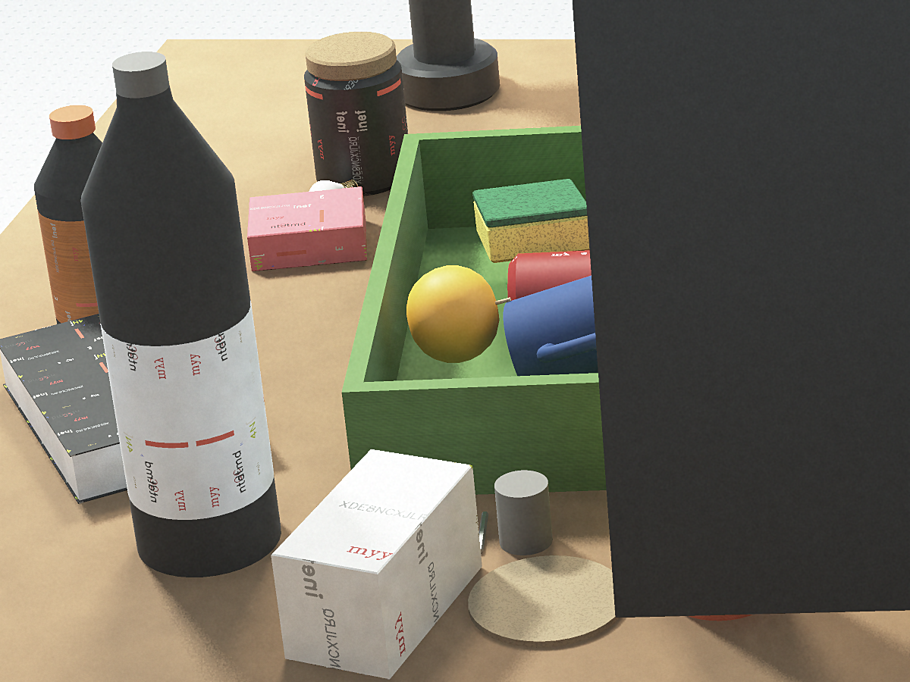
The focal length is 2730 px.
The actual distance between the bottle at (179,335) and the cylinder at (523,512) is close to 0.23 m.
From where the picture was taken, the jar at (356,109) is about 2.06 m away.
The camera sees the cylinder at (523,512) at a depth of 1.60 m.
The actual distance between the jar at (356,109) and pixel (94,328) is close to 0.32 m.
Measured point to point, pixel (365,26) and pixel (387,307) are 2.55 m apart.
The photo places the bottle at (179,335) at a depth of 1.55 m.
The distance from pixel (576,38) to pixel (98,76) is 3.02 m.
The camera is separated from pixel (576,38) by 1.25 m.
